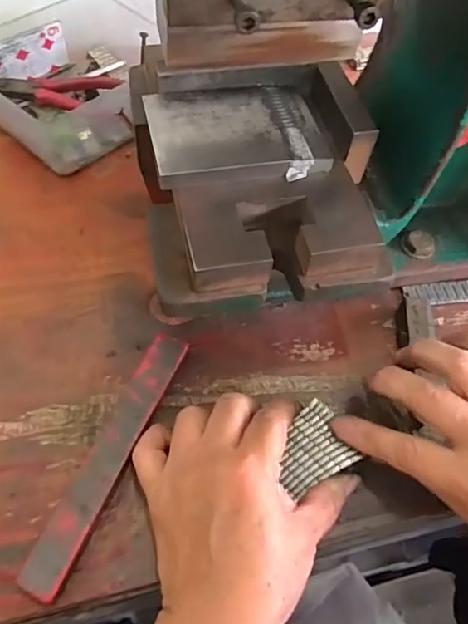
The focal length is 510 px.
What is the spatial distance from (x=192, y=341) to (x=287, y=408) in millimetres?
87

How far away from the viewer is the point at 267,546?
0.771 feet

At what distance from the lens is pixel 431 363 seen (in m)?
0.27

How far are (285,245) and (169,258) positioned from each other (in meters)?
0.07

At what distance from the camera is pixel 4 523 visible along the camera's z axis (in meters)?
0.28

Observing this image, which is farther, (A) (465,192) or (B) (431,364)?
(A) (465,192)

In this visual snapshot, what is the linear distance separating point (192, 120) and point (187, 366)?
6.05 inches

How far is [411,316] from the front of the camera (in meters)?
0.34

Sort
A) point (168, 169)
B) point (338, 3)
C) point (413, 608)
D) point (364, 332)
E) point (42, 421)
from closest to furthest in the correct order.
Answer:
point (338, 3), point (168, 169), point (42, 421), point (364, 332), point (413, 608)

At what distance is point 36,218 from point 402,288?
0.29m

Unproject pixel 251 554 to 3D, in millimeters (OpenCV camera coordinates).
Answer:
(8, 106, 233)

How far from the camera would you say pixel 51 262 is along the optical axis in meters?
0.37

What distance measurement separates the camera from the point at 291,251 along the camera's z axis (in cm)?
28.2

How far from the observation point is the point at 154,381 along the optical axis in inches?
12.25

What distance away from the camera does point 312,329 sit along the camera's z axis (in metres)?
0.35

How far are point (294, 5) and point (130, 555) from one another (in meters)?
0.28

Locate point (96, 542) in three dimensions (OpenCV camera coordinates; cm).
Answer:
(-7.2, 12.0, 27.7)

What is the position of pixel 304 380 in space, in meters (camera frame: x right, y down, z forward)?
(0.046, 0.044, 0.333)

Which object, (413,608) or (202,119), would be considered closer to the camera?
(202,119)

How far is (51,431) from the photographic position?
307 mm

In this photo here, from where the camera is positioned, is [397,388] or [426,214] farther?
[426,214]

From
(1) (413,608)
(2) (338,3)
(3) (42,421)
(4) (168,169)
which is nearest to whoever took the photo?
(2) (338,3)

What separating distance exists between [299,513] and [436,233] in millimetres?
235
